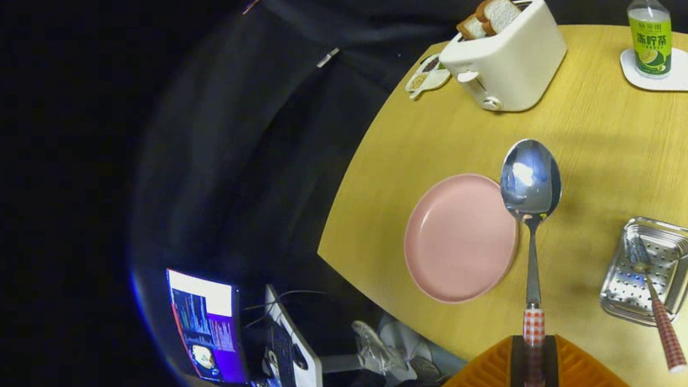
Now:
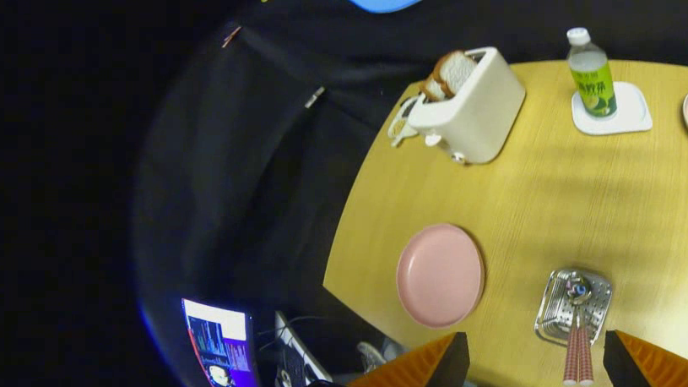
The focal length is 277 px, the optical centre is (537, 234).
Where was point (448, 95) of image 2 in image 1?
[490, 33]
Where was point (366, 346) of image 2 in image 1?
[362, 325]
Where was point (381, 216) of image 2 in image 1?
[390, 173]
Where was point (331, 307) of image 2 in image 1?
[325, 280]
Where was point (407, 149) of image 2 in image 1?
[426, 101]
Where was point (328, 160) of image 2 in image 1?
[335, 123]
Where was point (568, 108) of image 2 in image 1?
[617, 64]
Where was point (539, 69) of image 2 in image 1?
[581, 30]
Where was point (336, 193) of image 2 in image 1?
[340, 157]
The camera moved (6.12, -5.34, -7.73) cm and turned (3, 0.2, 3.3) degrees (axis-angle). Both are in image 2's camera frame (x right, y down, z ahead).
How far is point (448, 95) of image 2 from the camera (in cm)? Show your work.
Match in image 1: (490, 33)
Lens distortion: too large to triangulate
Depth by eye ~ 40.2 cm
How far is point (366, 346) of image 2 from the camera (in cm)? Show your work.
Match in image 1: (362, 325)
Lens distortion: too large to triangulate
Depth by eye ~ 98.3 cm
